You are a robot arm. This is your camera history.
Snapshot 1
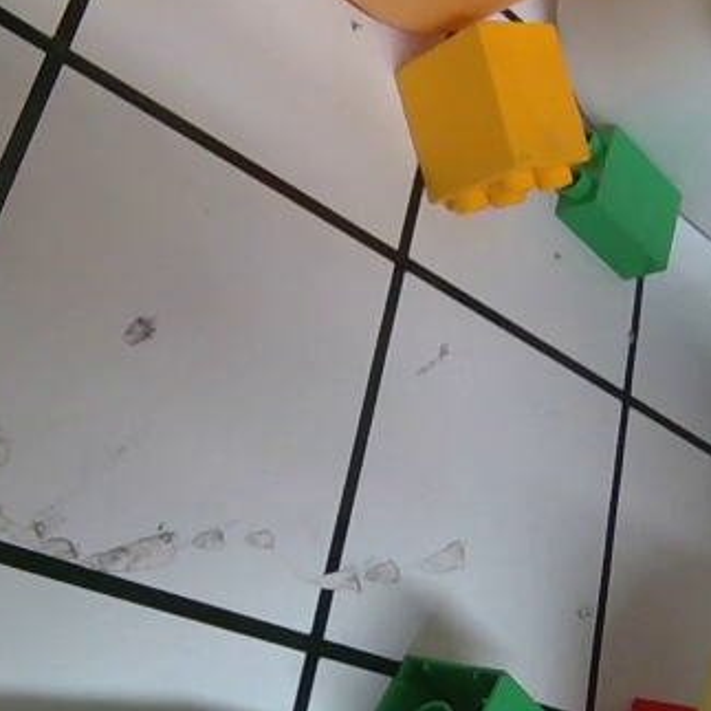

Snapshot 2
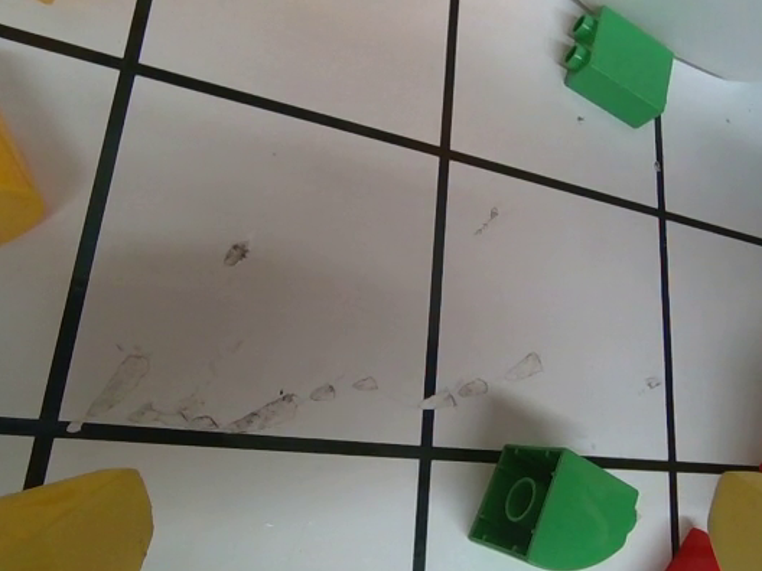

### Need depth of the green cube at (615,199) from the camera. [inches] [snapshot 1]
10

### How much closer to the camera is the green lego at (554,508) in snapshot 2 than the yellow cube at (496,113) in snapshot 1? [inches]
3

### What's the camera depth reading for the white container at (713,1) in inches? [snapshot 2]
8

